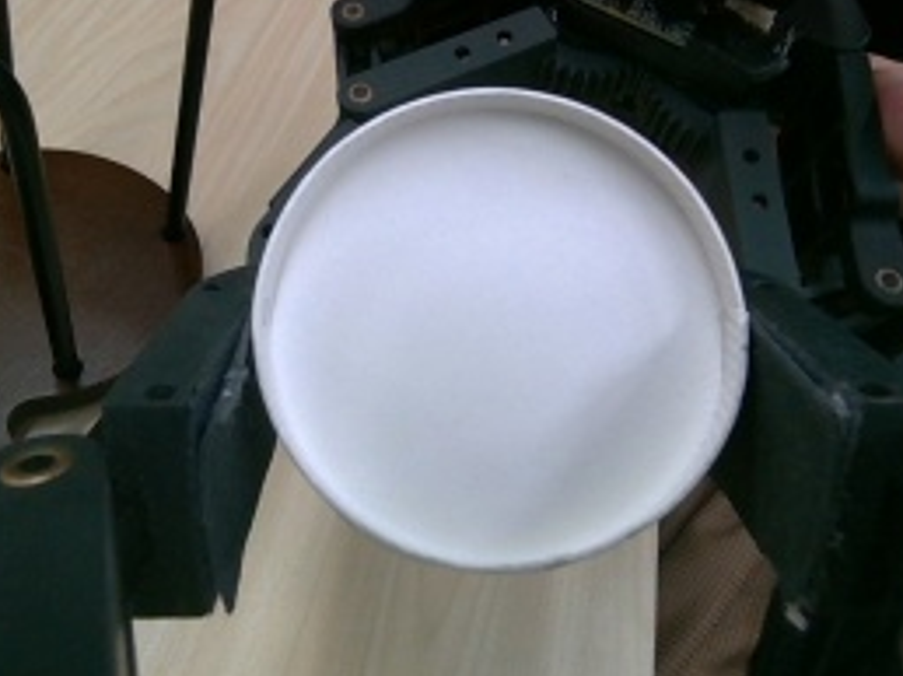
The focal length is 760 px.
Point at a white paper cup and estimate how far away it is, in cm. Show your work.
Location: (498, 327)
Endpoints: (268, 406), (726, 253)
Apparent size = √((726 - 268)² + (406 - 253)²) = 483 px
Real size ≈ 5.2 cm
Depth = focal length × real size / apparent size = 760 × 5.2 / 483 = 8.2 cm
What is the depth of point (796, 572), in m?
0.076
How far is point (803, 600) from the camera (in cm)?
7.5
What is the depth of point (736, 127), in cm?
15.3
